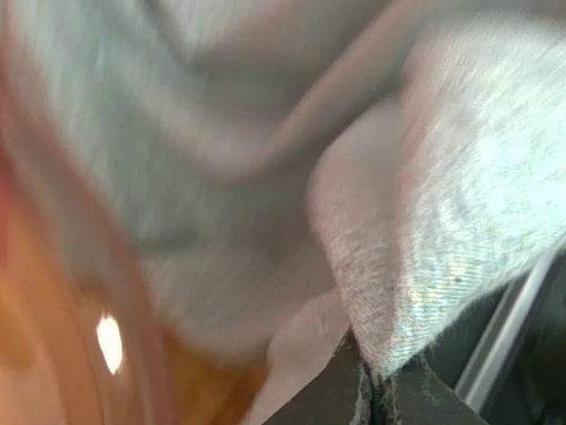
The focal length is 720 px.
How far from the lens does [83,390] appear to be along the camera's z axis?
325mm

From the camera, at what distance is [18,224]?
0.34 meters

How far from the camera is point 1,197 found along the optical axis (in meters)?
0.33

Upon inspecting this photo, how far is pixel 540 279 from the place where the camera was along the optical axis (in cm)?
43.3

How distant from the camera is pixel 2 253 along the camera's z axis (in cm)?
33.4

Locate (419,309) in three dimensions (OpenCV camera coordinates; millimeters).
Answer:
(23, 16, 118)

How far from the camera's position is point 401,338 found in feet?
0.37

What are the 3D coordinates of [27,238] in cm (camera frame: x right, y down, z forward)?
(-11.4, 1.2, 34.1)

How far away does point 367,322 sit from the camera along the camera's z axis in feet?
0.40

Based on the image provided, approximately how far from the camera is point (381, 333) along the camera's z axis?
11.6 cm

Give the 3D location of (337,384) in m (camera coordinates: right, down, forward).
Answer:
(0.008, 0.025, 0.104)

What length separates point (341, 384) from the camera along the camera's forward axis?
0.10 m

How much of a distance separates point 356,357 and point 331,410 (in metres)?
0.02

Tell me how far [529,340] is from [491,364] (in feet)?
0.10
